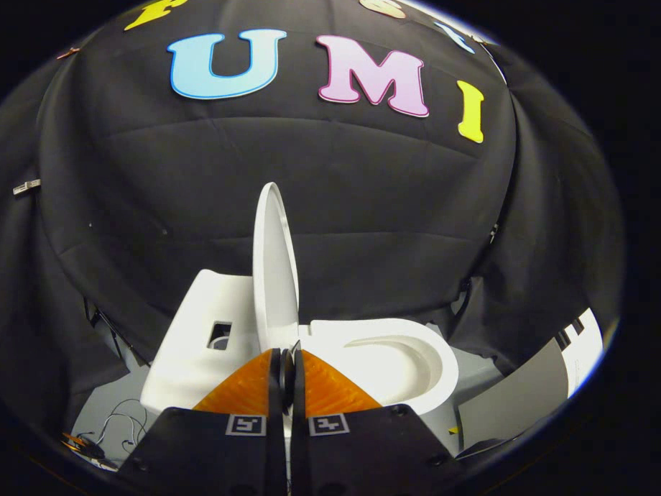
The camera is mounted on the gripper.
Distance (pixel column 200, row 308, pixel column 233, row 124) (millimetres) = 561
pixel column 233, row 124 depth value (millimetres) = 521
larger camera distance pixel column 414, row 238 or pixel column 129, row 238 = pixel column 414, row 238
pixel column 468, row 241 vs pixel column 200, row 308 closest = pixel column 200, row 308
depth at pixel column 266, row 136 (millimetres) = 573
